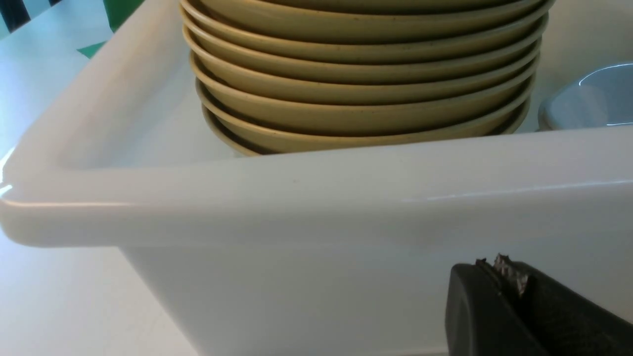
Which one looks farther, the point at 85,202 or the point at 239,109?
the point at 239,109

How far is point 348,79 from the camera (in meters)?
0.19

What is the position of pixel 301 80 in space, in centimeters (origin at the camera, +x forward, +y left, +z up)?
(19.9, 0.8, 4.6)

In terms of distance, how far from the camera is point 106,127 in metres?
0.18

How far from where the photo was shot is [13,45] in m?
0.66

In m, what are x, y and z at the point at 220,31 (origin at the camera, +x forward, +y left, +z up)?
(0.204, 0.044, 0.069)

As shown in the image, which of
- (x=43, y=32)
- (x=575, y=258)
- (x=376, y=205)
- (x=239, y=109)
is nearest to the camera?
(x=376, y=205)

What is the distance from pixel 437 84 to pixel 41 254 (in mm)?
291

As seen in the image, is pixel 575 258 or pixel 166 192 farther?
pixel 575 258

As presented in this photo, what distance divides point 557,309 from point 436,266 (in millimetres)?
77

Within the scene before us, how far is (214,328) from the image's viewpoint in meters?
0.20

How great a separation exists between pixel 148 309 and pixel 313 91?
17.5 centimetres

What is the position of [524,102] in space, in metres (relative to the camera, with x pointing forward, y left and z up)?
(0.240, -0.110, 0.044)

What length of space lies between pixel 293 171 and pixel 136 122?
0.12 m

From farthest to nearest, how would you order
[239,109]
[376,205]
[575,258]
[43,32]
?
[43,32], [239,109], [575,258], [376,205]

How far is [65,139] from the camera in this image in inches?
6.40

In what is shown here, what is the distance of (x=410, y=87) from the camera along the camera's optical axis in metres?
0.19

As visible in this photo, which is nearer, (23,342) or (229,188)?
(229,188)

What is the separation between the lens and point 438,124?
0.21 m

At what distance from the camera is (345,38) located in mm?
185

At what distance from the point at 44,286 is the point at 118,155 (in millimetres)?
165

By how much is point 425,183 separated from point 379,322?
0.325 ft

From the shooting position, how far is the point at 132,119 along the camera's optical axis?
0.20 m
